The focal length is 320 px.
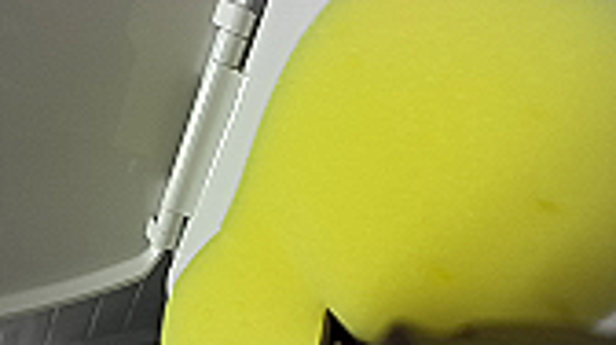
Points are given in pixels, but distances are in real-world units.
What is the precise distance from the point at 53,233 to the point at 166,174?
0.097m

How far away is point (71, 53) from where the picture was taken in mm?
209

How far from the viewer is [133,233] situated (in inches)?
11.34

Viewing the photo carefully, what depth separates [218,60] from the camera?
0.242 m

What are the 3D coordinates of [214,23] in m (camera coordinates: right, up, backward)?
(-0.064, 0.115, -0.242)

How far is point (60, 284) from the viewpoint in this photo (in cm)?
27.1

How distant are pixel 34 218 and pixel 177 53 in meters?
0.166

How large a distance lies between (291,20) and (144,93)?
0.122 m

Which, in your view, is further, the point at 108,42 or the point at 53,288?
the point at 53,288

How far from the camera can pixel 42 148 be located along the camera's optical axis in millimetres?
225

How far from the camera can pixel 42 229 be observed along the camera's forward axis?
0.813ft

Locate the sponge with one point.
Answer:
(441, 185)

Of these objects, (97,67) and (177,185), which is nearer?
(97,67)

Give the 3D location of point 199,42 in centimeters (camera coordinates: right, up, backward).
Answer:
(-7.6, 10.1, -24.3)

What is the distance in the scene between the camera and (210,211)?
0.266 m

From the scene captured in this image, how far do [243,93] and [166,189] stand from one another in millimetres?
111

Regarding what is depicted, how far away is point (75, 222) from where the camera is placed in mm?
258
